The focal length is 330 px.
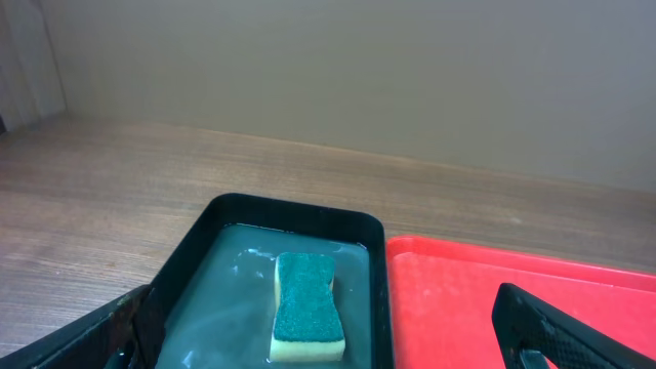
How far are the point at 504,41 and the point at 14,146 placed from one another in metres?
0.76

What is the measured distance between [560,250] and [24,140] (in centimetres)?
78.1

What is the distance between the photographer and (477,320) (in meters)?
0.31

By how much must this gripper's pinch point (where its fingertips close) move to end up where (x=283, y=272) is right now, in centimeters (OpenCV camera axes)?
(-3.9, 4.2, 19.6)

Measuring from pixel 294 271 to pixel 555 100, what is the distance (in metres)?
0.53

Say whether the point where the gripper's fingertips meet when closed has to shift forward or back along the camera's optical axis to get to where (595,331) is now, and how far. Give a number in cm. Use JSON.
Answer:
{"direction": "back", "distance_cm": 2.9}

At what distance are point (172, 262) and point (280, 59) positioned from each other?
38.9 centimetres

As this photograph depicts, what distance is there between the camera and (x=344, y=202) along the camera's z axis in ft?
1.50

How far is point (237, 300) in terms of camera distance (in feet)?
0.96

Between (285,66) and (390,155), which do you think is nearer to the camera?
(285,66)

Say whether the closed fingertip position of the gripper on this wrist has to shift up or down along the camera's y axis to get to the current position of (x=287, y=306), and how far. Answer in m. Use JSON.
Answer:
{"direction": "down", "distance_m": 0.062}

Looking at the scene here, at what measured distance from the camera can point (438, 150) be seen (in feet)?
2.00

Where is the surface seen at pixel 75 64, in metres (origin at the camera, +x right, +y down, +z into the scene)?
(-0.449, -0.215, 0.583)

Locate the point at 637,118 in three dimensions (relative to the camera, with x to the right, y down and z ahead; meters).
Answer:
(0.515, -0.112, 0.549)

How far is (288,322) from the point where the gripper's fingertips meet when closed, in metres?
0.17

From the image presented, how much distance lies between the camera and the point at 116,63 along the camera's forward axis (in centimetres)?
57.6

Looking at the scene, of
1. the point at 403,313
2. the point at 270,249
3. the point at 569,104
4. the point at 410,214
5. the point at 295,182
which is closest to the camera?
the point at 403,313

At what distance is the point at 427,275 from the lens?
351mm

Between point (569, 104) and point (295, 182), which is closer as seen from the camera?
point (295, 182)

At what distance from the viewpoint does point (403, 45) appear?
52.2 centimetres

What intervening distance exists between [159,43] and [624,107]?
0.78m

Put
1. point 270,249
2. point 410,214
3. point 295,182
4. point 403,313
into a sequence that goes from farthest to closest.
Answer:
point 295,182, point 410,214, point 270,249, point 403,313

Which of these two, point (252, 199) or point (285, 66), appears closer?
point (252, 199)

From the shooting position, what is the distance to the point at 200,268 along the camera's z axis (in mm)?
320

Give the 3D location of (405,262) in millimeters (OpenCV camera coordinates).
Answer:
(84, 84, 362)

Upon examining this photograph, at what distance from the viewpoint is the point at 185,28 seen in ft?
1.76

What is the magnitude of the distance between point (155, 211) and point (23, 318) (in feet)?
0.51
